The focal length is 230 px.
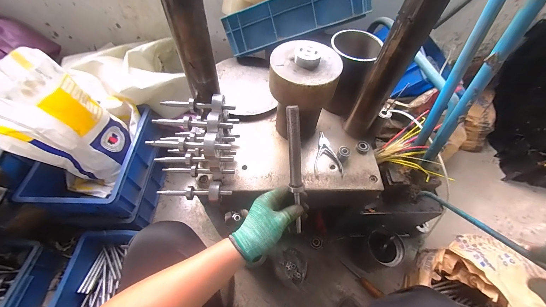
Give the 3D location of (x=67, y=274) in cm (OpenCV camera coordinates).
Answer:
(-62.9, 36.9, 70.0)

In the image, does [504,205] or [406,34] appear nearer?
[406,34]

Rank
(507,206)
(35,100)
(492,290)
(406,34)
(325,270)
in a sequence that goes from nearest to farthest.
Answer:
(406,34) < (35,100) < (492,290) < (325,270) < (507,206)

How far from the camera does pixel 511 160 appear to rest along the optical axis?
1.087 m

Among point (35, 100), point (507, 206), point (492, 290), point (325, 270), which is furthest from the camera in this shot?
point (507, 206)

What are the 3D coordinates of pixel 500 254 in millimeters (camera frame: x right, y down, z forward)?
(730, 324, 734)

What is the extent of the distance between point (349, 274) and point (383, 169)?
0.440 meters

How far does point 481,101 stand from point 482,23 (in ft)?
2.961

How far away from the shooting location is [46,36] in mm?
933

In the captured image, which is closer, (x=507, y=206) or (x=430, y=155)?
(x=430, y=155)

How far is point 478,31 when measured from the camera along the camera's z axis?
1.478 ft

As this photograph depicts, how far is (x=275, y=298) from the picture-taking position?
0.803 m

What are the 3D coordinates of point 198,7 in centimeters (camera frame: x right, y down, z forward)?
(-12.0, -23.6, 37.0)

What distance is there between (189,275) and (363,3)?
77.3 centimetres

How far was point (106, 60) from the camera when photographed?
0.817 meters

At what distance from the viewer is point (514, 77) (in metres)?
1.128

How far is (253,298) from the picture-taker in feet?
2.629

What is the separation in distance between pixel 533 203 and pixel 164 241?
1.550 m

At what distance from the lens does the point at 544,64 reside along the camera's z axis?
1023 mm

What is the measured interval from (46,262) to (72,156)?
0.374 m

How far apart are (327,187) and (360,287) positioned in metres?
0.527

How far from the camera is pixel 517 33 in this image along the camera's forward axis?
0.384 meters

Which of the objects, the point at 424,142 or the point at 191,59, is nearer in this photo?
the point at 191,59
